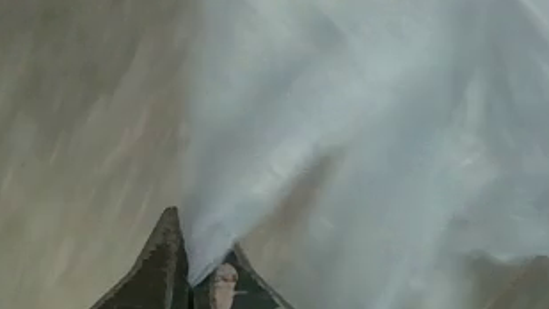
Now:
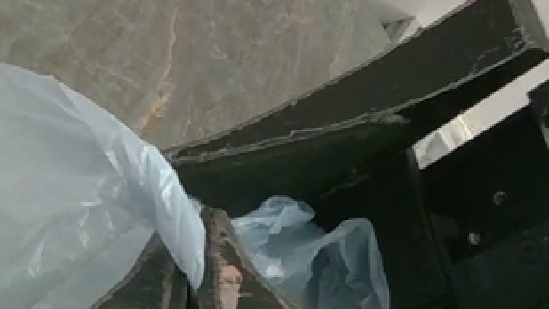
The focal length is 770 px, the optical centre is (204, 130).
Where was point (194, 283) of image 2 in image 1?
on the gripper
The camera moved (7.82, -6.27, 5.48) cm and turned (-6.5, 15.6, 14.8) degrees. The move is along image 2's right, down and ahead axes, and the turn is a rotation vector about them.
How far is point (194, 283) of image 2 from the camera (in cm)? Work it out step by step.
In image 1: it moves with the camera, so can't triangulate
Estimated depth ≈ 10.7 cm
